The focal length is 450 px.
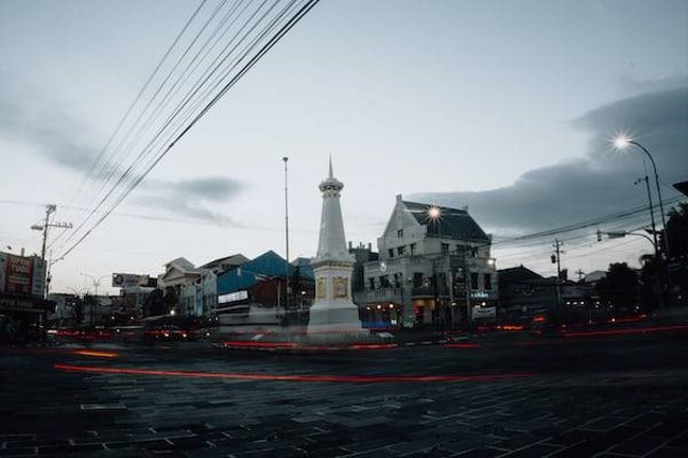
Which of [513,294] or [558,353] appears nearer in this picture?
[558,353]

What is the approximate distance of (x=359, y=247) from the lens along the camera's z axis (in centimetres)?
6538

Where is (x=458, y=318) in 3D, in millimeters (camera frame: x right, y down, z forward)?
(13468, 10559, 53344)

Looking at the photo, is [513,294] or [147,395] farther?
[513,294]

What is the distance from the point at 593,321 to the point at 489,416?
39718 mm

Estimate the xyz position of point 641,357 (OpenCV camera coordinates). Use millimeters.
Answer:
(8316, 3594, 12688)

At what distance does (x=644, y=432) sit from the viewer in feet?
15.4

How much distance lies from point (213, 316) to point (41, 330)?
25.9 m

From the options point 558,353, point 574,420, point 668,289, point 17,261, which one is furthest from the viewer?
point 17,261

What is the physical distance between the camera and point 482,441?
466cm

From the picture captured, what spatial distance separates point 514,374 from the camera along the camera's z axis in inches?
416

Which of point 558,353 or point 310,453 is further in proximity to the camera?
point 558,353

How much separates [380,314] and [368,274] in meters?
5.83

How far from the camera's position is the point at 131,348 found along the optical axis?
28844 mm

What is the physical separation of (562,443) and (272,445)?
287cm

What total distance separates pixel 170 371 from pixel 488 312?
42.0 metres

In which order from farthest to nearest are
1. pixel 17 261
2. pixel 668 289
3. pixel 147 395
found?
pixel 17 261, pixel 668 289, pixel 147 395

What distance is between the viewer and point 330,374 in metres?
12.4

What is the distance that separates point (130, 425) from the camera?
5562 millimetres

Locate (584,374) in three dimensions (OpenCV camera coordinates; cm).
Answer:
(514, 311, 970)

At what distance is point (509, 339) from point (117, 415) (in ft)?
85.5

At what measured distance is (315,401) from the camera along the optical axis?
745 cm

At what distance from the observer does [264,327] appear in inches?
1698
